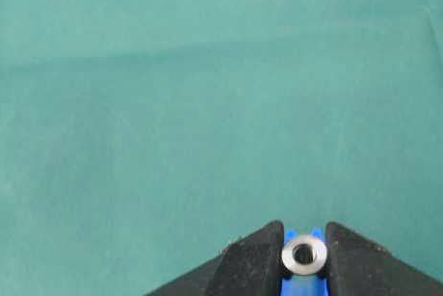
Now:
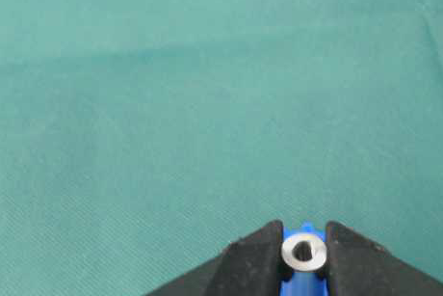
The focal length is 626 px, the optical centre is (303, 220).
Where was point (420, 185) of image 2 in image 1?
[422, 187]
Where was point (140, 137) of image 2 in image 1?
[155, 138]
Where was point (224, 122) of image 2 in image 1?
[236, 124]
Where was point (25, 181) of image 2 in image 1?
[47, 182]
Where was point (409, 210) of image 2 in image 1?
[412, 211]
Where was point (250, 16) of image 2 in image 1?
[260, 17]
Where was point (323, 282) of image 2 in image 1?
moved
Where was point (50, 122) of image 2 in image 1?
[69, 124]
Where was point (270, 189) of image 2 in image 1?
[279, 190]
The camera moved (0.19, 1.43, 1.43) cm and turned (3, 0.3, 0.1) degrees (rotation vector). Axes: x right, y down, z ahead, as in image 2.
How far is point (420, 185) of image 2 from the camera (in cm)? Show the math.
Same point in image 1: (422, 187)
Lens distortion: small
Corrected for the turn = (422, 187) rotated by (-3, -0.3, -0.1) degrees = (418, 220)
Disparity in y = 220 - 185 = 35 px
Pixels from centre = 220 - 220 = 0 px
Depth = (focal length · move down - pixels from centre · move ahead) / disparity = (626 · 1.43 - 0 · 1.43) / 35 = (895.18 - 0) / 35 = 895.18 / 35 = 25.6 cm
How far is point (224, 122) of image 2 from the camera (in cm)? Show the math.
Same point in image 1: (236, 124)
Lens distortion: small
Corrected for the turn = (236, 124) rotated by (-3, -0.3, -0.1) degrees = (233, 157)
Disparity in y = 157 - 122 = 35 px
Pixels from centre = 157 - 220 = -63 px
Depth = (focal length · move down - pixels from centre · move ahead) / disparity = (626 · 1.43 - (-63) · 1.43) / 35 = (895.18 - (-90.09)) / 35 = 985.27 / 35 = 28.2 cm
